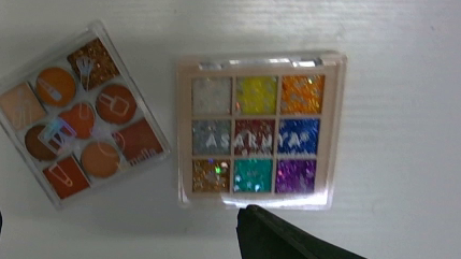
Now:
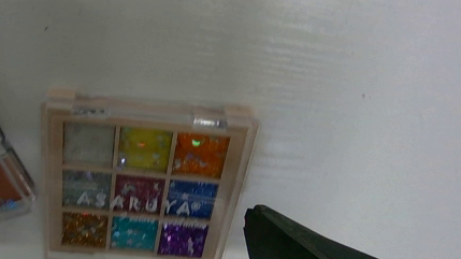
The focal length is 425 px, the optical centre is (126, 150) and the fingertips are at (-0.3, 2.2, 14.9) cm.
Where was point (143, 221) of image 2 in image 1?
[260, 160]
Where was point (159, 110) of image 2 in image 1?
[265, 61]
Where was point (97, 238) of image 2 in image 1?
[221, 183]
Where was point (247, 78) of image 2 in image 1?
[336, 26]
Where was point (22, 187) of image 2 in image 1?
[160, 141]
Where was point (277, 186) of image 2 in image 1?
[371, 118]
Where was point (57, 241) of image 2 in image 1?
[189, 188]
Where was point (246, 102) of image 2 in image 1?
[337, 46]
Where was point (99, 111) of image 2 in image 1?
[218, 65]
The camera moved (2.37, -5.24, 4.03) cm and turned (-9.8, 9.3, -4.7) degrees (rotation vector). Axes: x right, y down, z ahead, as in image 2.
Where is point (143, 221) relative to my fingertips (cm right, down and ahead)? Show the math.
Match in image 1: (260, 160)
Lens distortion: small
Without the rotation = (260, 160) rotated by (9.8, -9.3, 4.7) degrees = (190, 96)
Disparity in y = 96 - 221 = -125 px
Pixels from centre = 96 - 150 = -54 px
Depth = (focal length * move down - pixels from centre * move ahead) / disparity = (425 * (-5.24) - (-54) * 4.03) / (-125) = (-2227 - (-217.62)) / (-125) = -2009.38 / (-125) = 16.1 cm
Right of the camera = (x - centre x) * depth / focal length = (143 - 126) * 16.1 / 425 = 0.6 cm
Down from the camera = (y - centre y) * depth / focal length = (221 - 150) * 16.1 / 425 = 2.7 cm
From the fingertips = (right, down, depth) - fingertips = (0.6, 2.7, 16.1) - (-0.3, 2.2, 14.9) = (0.9, 0.5, 1.2) cm
Would closing now pinch that exact spot? maybe
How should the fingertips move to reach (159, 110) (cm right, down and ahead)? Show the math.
Match in image 1: (265, 61)
Lens distortion: small
Without the rotation = (265, 61) rotated by (9.8, -9.3, 4.7) degrees = (206, -4)
Disparity in y = -4 - 110 = -114 px
Pixels from centre = -4 - 150 = -154 px
Depth = (focal length * move down - pixels from centre * move ahead) / disparity = (425 * (-5.24) - (-154) * 4.03) / (-114) = (-2227 - (-620.62)) / (-114) = -1606.38 / (-114) = 14.1 cm
Right of the camera = (x - centre x) * depth / focal length = (159 - 126) * 14.1 / 425 = 1.1 cm
Down from the camera = (y - centre y) * depth / focal length = (110 - 150) * 14.1 / 425 = -1.3 cm
From the fingertips = (right, down, depth) - fingertips = (1.1, -1.3, 14.1) - (-0.3, 2.2, 14.9) = (1.4, -3.5, -0.8) cm
Would closing now pinch that exact spot? no
